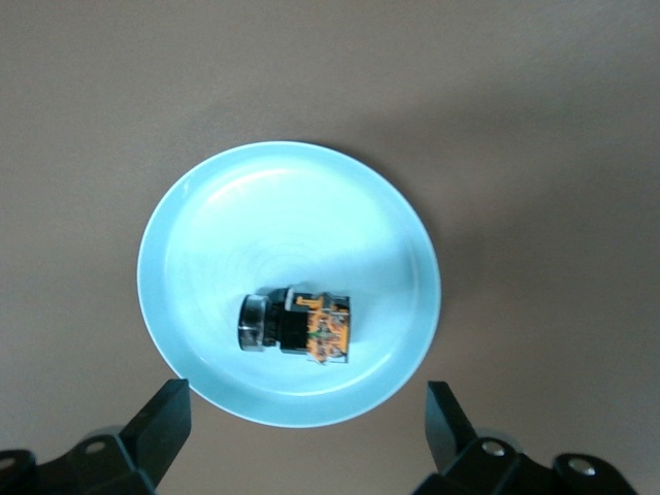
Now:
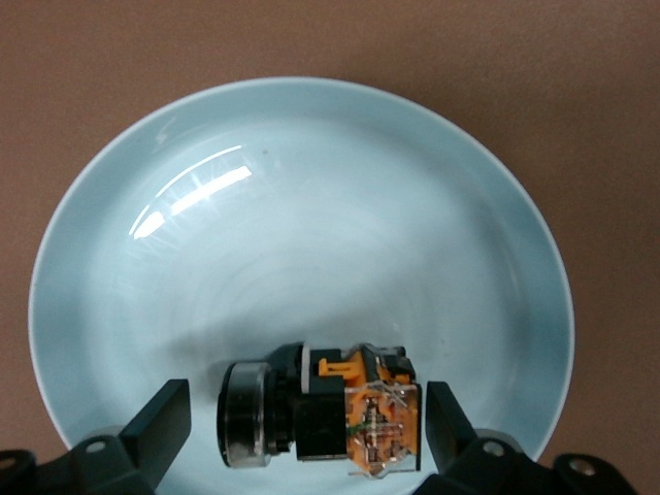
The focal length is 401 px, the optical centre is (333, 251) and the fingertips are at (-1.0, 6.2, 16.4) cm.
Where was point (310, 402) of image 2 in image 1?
[288, 316]
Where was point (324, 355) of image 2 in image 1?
[301, 295]
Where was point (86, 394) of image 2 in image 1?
[163, 307]
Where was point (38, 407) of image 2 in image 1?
[140, 319]
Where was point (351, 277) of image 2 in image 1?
[321, 252]
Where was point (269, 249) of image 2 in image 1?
[275, 230]
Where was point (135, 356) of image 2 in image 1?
[191, 286]
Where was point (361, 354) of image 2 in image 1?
[323, 297]
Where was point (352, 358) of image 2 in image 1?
[317, 298]
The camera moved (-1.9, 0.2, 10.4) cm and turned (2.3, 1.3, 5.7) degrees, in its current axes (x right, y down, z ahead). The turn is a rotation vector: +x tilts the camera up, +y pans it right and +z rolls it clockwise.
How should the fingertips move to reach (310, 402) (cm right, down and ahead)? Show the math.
In image 1: (288, 316)
Lens distortion: small
With the camera's turn undone = (288, 316) rotated by (-2.3, -1.3, -5.7) degrees = (286, 337)
Shift in y = 337 - 402 = -65 px
Pixels from centre = 337 - 251 = 86 px
Depth = (focal length * move down - pixels from centre * move ahead) / shift = (401 * 0.2 - 86 * 10.4) / (-65) = (80.2 - 894.4) / (-65) = -814.2 / (-65) = 12.5 cm
Right of the camera = (x - centre x) * depth / focal length = (310 - 333) * 12.5 / 401 = -0.7 cm
Down from the camera = (y - centre y) * depth / focal length = (402 - 251) * 12.5 / 401 = 4.7 cm
Offset = (right, down, depth) - fingertips = (-0.7, 4.7, 12.5) - (-1.0, 6.2, 16.4) = (0.3, -1.5, -3.9) cm
Would closing now pinch that exact spot? no
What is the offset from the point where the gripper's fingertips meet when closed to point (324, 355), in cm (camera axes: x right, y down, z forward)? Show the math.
In image 1: (301, 295)
Lens distortion: small
With the camera's turn undone = (301, 295) rotated by (-2.3, -1.3, -5.7) degrees = (297, 315)
Shift in y = 315 - 355 = -40 px
Pixels from centre = 315 - 251 = 64 px
Depth = (focal length * move down - pixels from centre * move ahead) / shift = (401 * 0.2 - 64 * 10.4) / (-40) = (80.2 - 665.6) / (-40) = -585.4 / (-40) = 14.6 cm
Right of the camera = (x - centre x) * depth / focal length = (324 - 333) * 14.6 / 401 = -0.3 cm
Down from the camera = (y - centre y) * depth / focal length = (355 - 251) * 14.6 / 401 = 3.8 cm
Offset = (right, down, depth) - fingertips = (-0.3, 3.8, 14.6) - (-1.0, 6.2, 16.4) = (0.7, -2.4, -1.8) cm
Would closing now pinch that exact spot? no
